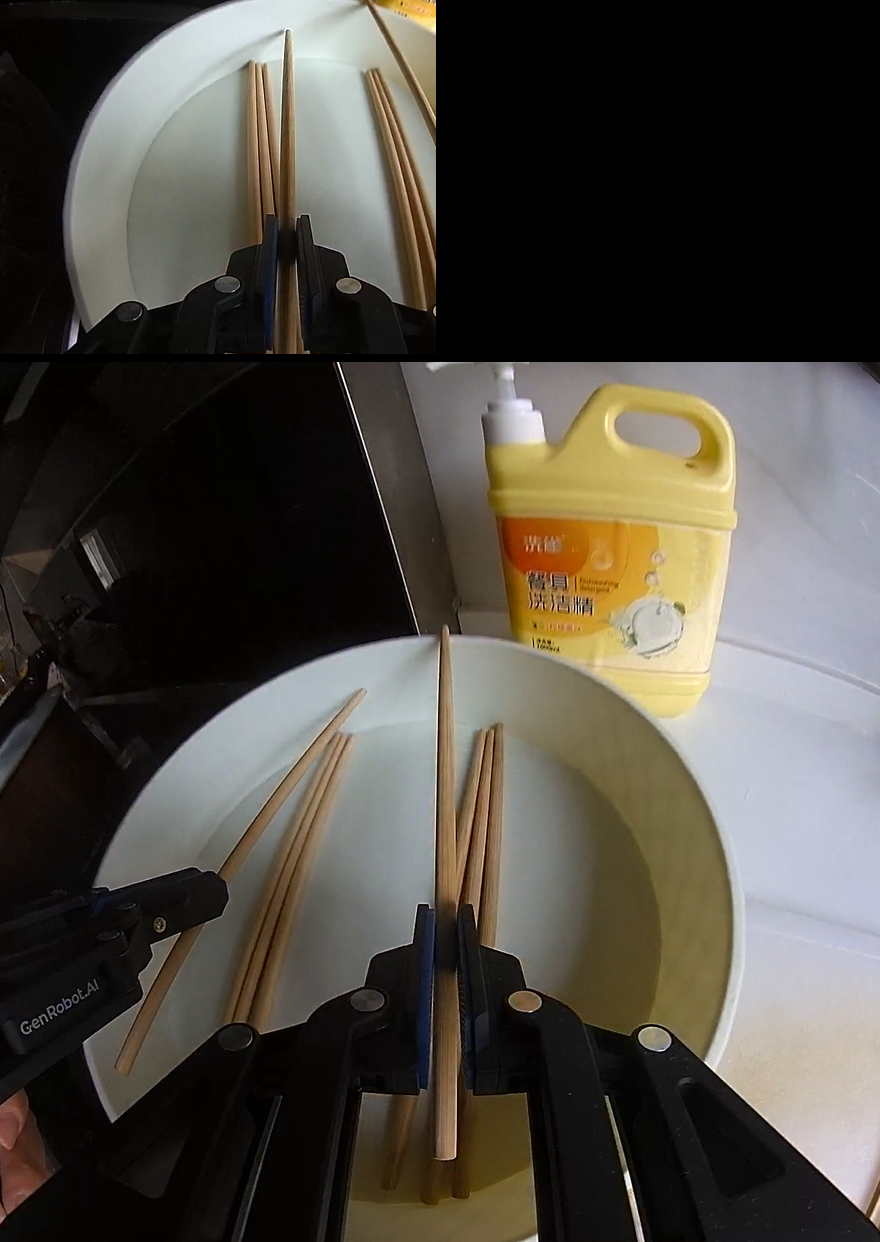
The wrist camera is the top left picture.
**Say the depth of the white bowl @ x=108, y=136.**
around 15.3 centimetres

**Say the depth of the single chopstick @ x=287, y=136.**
around 16.3 centimetres

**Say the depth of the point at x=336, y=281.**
around 7.8 centimetres

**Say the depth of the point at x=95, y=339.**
around 6.5 centimetres

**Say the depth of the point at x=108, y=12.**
around 29.0 centimetres

